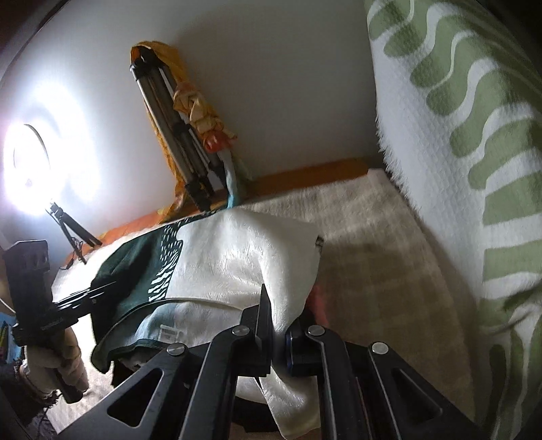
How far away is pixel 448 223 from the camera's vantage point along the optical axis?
0.171m

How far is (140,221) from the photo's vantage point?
17.39 inches

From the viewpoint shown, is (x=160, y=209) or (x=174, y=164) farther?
(x=160, y=209)

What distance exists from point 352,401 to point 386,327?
0.135 m

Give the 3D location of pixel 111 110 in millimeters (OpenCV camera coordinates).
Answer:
(-295, -226, 256)

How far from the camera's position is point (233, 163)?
0.304 metres

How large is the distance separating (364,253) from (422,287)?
0.070m

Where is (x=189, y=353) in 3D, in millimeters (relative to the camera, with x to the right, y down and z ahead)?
(-30, 44, 64)

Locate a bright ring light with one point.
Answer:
[27,158]

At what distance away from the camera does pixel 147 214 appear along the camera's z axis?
0.448 m

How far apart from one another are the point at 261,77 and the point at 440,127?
241 mm

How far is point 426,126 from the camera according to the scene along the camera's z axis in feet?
0.527

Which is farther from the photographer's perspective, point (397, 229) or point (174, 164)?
point (174, 164)

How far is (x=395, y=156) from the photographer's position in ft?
0.718

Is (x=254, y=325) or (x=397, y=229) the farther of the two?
(x=397, y=229)

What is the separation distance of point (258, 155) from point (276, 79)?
13.2cm

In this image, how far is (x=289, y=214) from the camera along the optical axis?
0.274 meters

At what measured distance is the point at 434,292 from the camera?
0.150m
